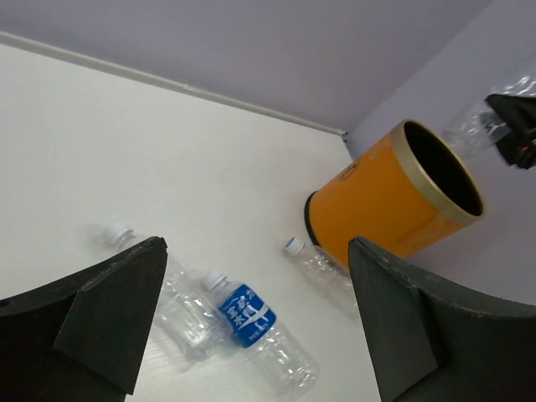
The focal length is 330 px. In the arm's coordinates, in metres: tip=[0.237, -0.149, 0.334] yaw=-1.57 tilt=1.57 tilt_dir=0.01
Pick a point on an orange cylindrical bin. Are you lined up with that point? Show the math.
Orange cylindrical bin: at (408, 194)
Where the gripper would land, going straight down: (106, 376)
Offset right in the picture ≈ 0.342 m
Offset up in the picture ≈ 0.270 m
Picture right, in the arm's axes = (cos(yaw), sin(yaw)) = (cos(-1.57), sin(-1.57)) = (0.001, -1.000)
Picture up, in the arm's axes = (-sin(yaw), cos(yaw)) = (1.000, 0.001)
Move = offset right * picture right + offset up * picture up = 0.342 * (0.001, -1.000) + 0.270 * (1.000, 0.001) = (0.270, -0.342) m
Target = tip + move = (0.237, -0.149) + (0.270, -0.342) = (0.507, -0.491) m
Distance to move = sqrt(0.270^2 + (-0.342)^2) = 0.436 m
Lined up (within 0.02 m)? 0.436 >= 0.02, so no
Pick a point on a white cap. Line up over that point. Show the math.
White cap: at (214, 276)
Where the gripper would land, going straight down: (106, 376)
Offset right in the picture ≈ 0.098 m
Offset up in the picture ≈ 0.133 m
Picture right, in the arm's axes = (cos(yaw), sin(yaw)) = (cos(-1.57), sin(-1.57)) = (0.001, -1.000)
Picture up, in the arm's axes = (-sin(yaw), cos(yaw)) = (1.000, 0.001)
Move = offset right * picture right + offset up * picture up = 0.098 * (0.001, -1.000) + 0.133 * (1.000, 0.001) = (0.133, -0.098) m
Target = tip + move = (0.237, -0.149) + (0.133, -0.098) = (0.370, -0.247) m
Distance to move = sqrt(0.133^2 + (-0.098)^2) = 0.165 m
Lined up already (within 0.02 m)? 0.165 >= 0.02, so no
